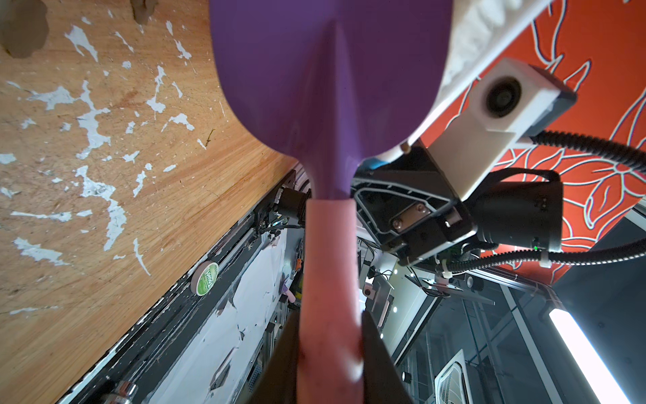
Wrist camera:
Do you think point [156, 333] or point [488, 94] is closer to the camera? Point [488, 94].
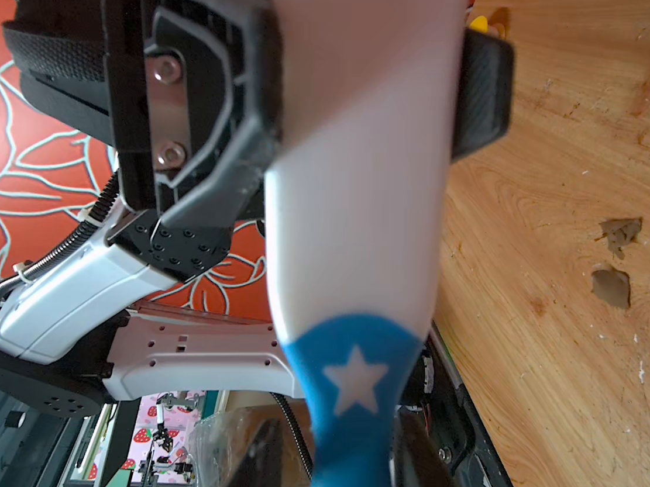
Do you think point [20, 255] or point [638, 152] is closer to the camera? Point [638, 152].
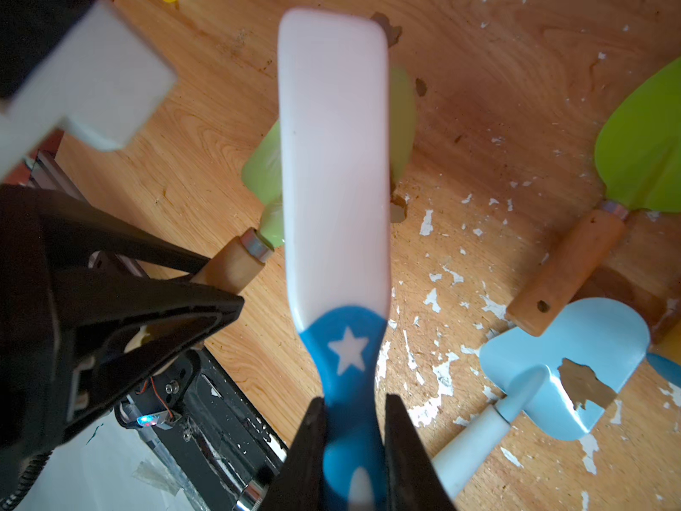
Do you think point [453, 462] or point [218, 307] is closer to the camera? Point [218, 307].
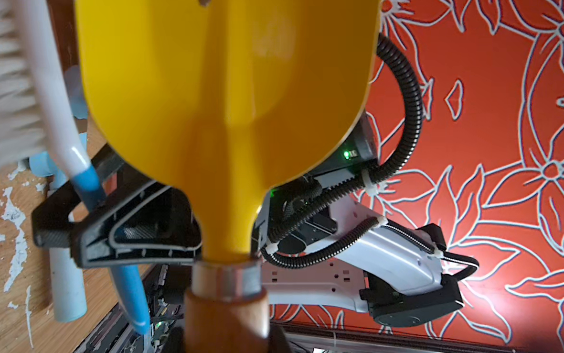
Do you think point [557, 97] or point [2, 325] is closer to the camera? Point [2, 325].
